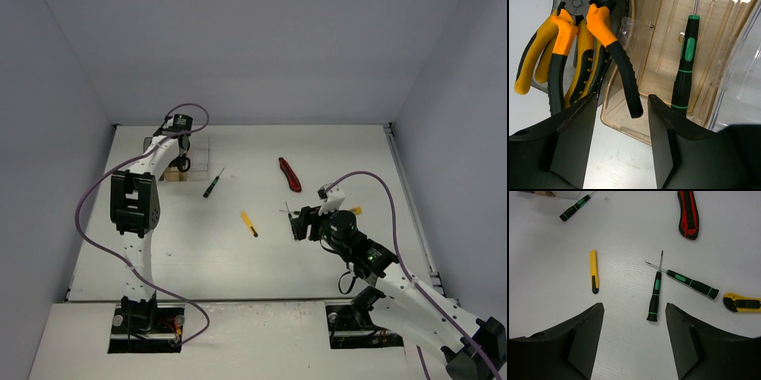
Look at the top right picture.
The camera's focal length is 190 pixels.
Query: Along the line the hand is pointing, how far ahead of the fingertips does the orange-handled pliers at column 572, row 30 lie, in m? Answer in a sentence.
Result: Looking down the gripper's axis, the fingertips are behind the orange-handled pliers at column 572, row 30 by 0.040 meters.
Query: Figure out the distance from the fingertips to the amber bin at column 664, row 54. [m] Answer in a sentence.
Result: The amber bin at column 664, row 54 lies roughly 0.071 meters from the fingertips.
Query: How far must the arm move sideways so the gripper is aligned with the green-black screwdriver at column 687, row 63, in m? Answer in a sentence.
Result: I need to move sideways to line up with the green-black screwdriver at column 687, row 63, and the move is 0.058 meters to the right.
